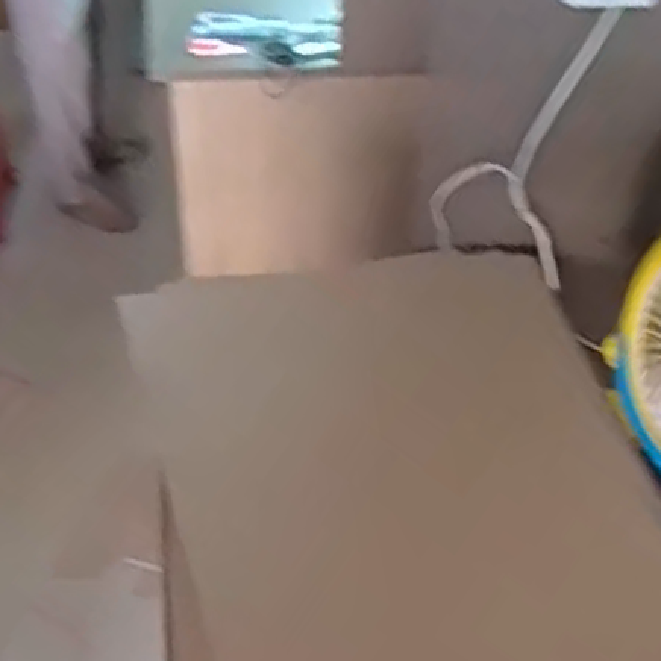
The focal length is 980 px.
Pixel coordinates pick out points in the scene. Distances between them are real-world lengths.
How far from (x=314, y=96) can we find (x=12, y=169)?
42.72 inches

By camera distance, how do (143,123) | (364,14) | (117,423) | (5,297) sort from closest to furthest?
(364,14), (117,423), (5,297), (143,123)

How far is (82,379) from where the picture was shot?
191.5 centimetres

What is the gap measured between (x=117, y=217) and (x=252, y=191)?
88.7 centimetres

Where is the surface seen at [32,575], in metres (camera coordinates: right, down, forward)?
(-0.515, 0.424, 1.684)

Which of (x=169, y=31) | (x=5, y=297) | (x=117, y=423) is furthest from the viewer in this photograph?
(x=5, y=297)

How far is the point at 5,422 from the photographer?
74.58 inches

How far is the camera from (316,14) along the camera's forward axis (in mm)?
1763

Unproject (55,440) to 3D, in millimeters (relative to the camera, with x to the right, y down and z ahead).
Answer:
(-521, 209, 1860)

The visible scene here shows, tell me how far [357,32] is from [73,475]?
36.45 inches

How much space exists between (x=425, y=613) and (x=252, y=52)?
1176 millimetres

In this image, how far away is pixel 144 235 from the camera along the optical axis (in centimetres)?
244.8

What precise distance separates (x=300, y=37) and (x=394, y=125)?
250mm

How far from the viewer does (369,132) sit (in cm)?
159.5

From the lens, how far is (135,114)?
2.719 m

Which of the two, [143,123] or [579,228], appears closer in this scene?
[579,228]

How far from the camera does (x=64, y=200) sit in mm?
2481

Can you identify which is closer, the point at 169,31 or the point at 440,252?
the point at 440,252

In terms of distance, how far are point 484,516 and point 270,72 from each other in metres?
1.031

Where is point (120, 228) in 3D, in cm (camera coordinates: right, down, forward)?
(-52.0, -25.2, 247.2)

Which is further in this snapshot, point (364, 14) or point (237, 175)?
point (237, 175)

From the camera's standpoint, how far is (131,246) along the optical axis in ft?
8.055

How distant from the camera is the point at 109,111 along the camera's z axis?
268.6cm
